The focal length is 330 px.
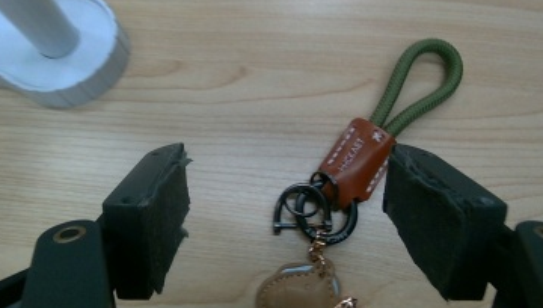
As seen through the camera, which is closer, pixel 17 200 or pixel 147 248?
pixel 147 248

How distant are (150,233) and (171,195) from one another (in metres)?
0.015

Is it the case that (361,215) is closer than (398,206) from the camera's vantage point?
No

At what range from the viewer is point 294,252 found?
0.467 ft

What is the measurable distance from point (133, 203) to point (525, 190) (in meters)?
0.173

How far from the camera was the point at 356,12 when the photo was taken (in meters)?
0.183

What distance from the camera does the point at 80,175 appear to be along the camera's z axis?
0.481 ft

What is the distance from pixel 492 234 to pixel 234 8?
0.529 feet

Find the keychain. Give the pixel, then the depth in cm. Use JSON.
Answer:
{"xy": [334, 194], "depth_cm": 14.1}

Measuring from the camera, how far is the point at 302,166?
0.505 ft

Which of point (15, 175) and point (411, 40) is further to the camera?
point (411, 40)

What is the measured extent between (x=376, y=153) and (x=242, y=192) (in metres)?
0.062

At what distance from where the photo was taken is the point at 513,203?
0.155 meters

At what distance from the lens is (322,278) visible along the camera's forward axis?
13.5 cm

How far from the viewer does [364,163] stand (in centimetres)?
14.3

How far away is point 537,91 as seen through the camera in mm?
174

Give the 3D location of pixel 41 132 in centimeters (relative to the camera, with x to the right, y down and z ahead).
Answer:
(-11.0, -1.0, 15.2)

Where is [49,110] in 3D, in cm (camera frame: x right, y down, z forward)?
(-10.9, -2.1, 15.5)
